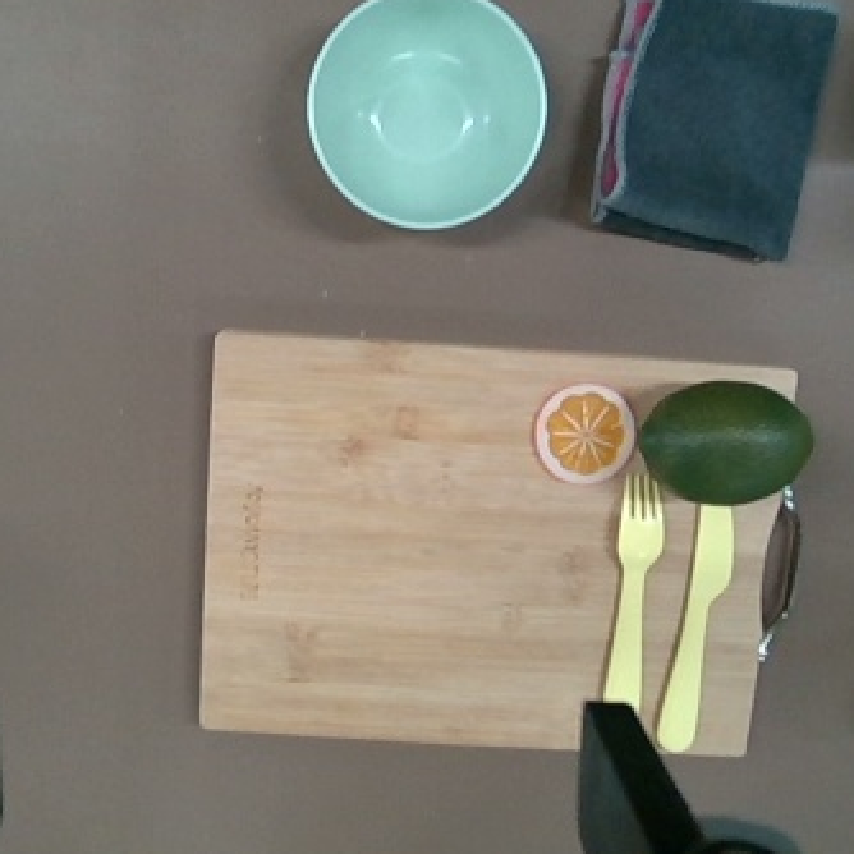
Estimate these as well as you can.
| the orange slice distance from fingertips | 42.1 cm. |
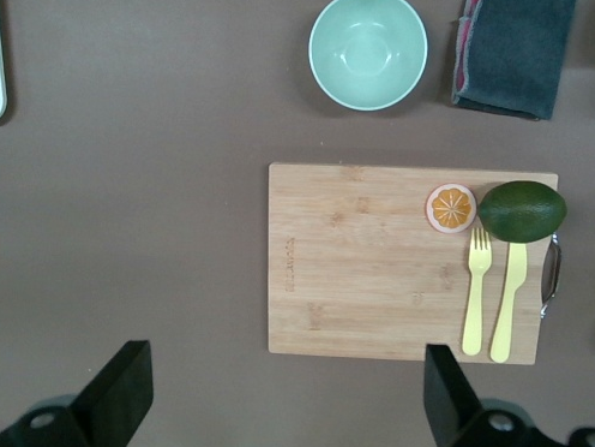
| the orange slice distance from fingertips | 40.7 cm. |
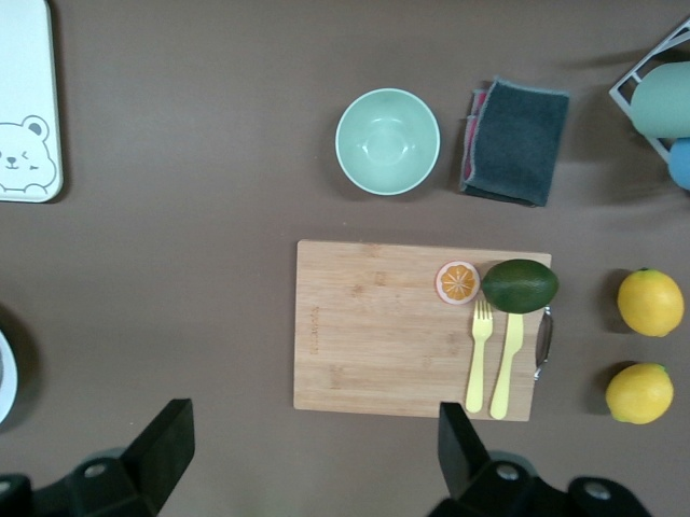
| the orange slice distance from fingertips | 41.5 cm. |
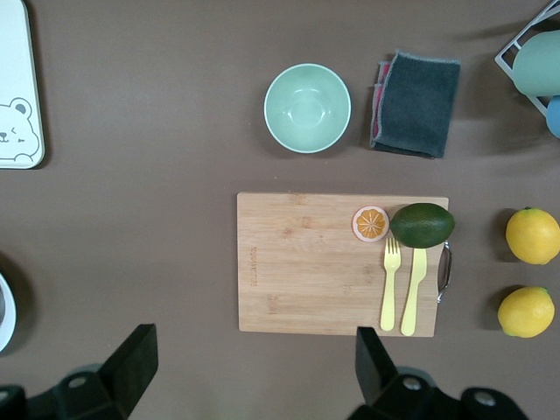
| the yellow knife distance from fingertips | 44.3 cm. |
